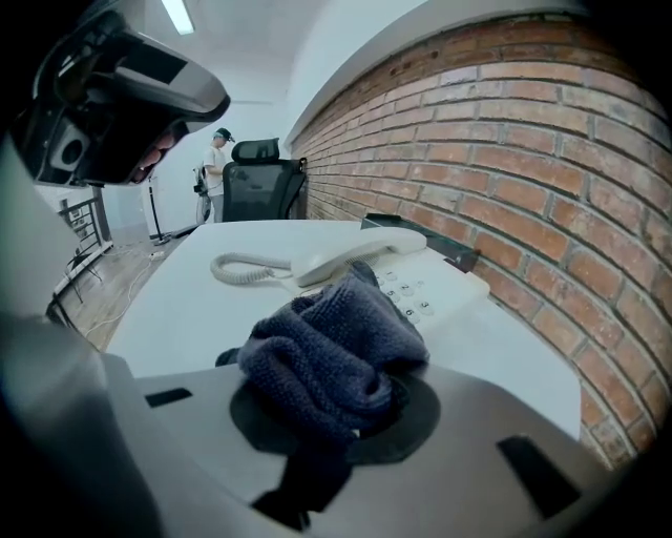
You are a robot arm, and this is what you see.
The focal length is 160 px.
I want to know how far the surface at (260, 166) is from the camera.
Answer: It's about 33.6 inches away.
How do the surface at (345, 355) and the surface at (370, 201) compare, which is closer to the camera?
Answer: The surface at (345, 355).
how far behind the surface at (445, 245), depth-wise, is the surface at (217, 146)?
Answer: Just about 55.1 inches.
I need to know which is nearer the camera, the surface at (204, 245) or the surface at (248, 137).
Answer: The surface at (204, 245) is closer.
